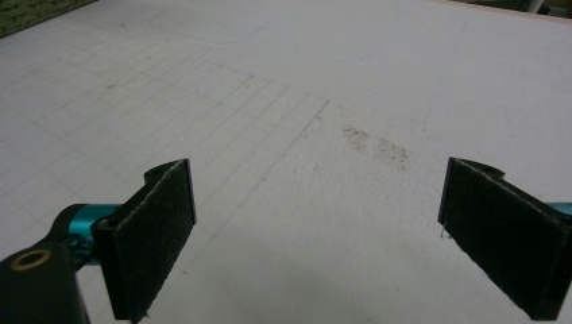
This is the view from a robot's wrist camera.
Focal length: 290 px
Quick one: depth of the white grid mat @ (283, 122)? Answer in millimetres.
Roughly 227 mm.
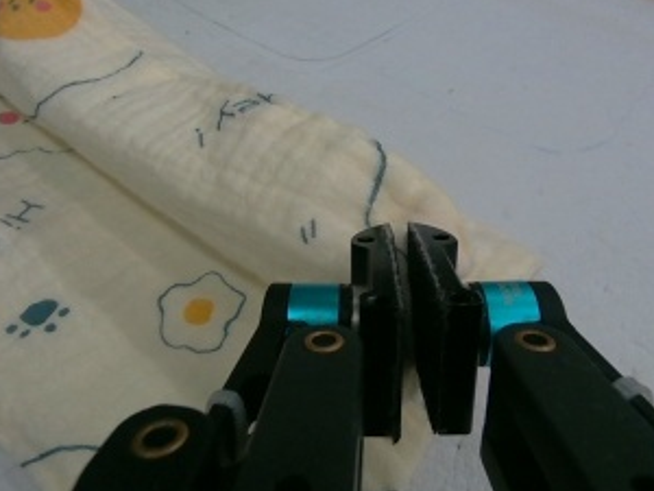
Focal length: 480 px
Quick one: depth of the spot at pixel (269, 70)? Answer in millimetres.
Roughly 243 mm.
